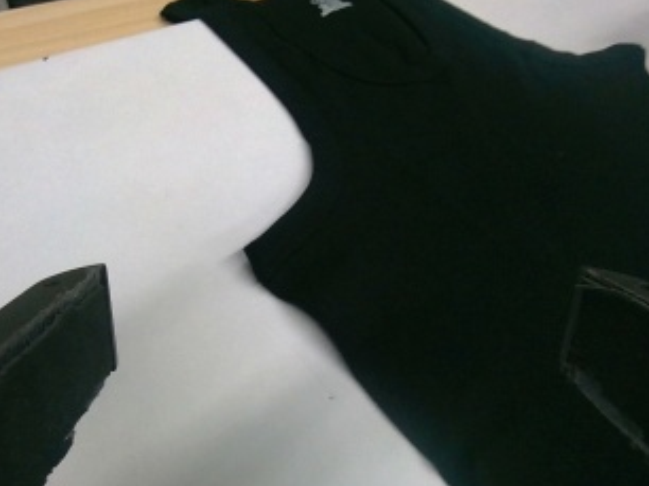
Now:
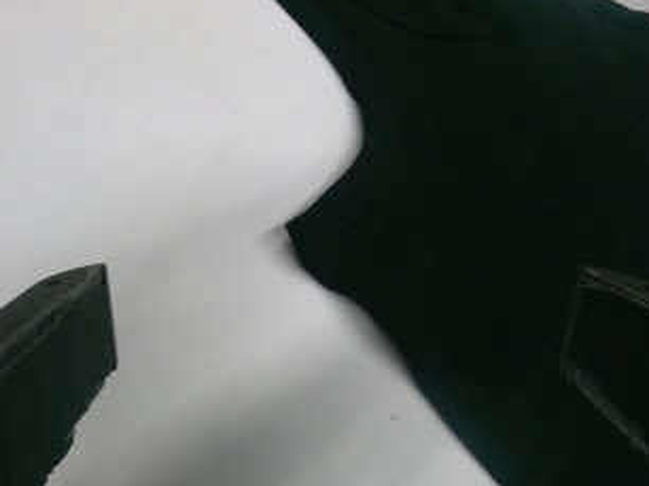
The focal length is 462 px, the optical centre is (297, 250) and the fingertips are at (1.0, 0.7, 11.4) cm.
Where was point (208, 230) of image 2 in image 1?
[182, 255]
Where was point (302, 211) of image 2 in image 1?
[257, 236]
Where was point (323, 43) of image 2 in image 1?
[283, 95]
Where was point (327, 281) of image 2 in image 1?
[279, 292]
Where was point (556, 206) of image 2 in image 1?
[478, 224]
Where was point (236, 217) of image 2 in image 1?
[204, 244]
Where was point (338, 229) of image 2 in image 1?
[288, 250]
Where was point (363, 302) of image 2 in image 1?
[307, 308]
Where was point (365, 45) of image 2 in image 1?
[318, 95]
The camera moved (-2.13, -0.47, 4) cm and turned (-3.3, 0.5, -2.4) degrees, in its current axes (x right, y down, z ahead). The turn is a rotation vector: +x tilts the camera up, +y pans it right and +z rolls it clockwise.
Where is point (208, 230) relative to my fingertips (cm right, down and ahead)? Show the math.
In image 1: (182, 255)
Lens distortion: small
Corrected for the turn = (182, 255) rotated by (3.3, -0.5, 2.4) degrees = (178, 223)
Parallax in x = 178 − 208 = -30 px
Pixels from centre = 178 − 297 = -119 px
Depth = (focal length × move right − pixels from centre × move ahead) ÷ parallax = (462 × (-2.13) − (-119) × 4) ÷ (-30) = (-984.06 − (-476)) ÷ (-30) = -508.06 ÷ (-30) = 16.9 cm
Right of the camera = (x − centre x) × depth ÷ focal length = (208 − 297) × 16.9 ÷ 462 = -3.3 cm
Down from the camera = (y − centre y) × depth ÷ focal length = (230 − 250) × 16.9 ÷ 462 = -0.7 cm
Offset = (right, down, depth) − fingertips = (-3.3, -0.7, 16.9) − (1.0, 0.7, 11.4) = (-4.3, -1.4, 5.5) cm
Would closing now pinch that exact spot? no
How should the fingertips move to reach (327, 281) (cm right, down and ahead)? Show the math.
In image 1: (279, 292)
Lens distortion: small
Corrected for the turn = (279, 292) rotated by (3.3, -0.5, 2.4) degrees = (274, 264)
Parallax in x = 274 − 327 = -53 px
Pixels from centre = 274 − 297 = -23 px
Depth = (focal length × move right − pixels from centre × move ahead) ÷ parallax = (462 × (-2.13) − (-23) × 4) ÷ (-53) = (-984.06 − (-92)) ÷ (-53) = -892.06 ÷ (-53) = 16.8 cm
Right of the camera = (x − centre x) × depth ÷ focal length = (327 − 297) × 16.8 ÷ 462 = 1.1 cm
Down from the camera = (y − centre y) × depth ÷ focal length = (281 − 250) × 16.8 ÷ 462 = 1.1 cm
Offset = (right, down, depth) − fingertips = (1.1, 1.1, 16.8) − (1.0, 0.7, 11.4) = (0.1, 0.4, 5.4) cm
Would closing now pinch that exact spot? no
